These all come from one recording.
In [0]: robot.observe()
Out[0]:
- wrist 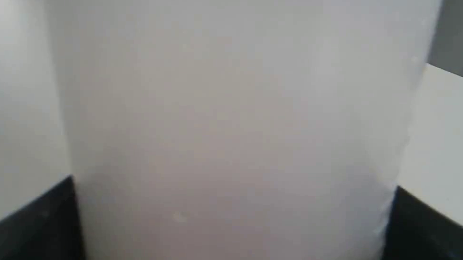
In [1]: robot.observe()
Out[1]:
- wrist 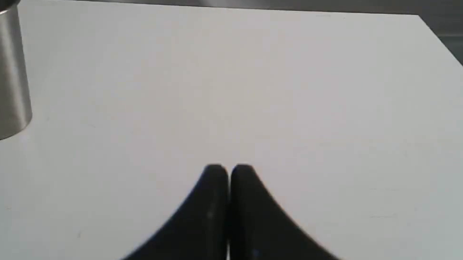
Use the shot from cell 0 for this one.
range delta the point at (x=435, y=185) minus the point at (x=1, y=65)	-9.1cm
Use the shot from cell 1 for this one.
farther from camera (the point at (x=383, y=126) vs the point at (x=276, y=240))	the point at (x=383, y=126)
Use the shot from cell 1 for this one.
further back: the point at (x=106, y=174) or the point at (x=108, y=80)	the point at (x=108, y=80)
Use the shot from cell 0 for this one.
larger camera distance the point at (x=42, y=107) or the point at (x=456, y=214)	the point at (x=42, y=107)
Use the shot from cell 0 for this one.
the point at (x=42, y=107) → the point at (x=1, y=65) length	8.8cm
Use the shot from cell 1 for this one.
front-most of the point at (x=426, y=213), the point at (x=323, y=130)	the point at (x=426, y=213)
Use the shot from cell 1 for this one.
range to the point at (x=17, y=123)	39.0cm
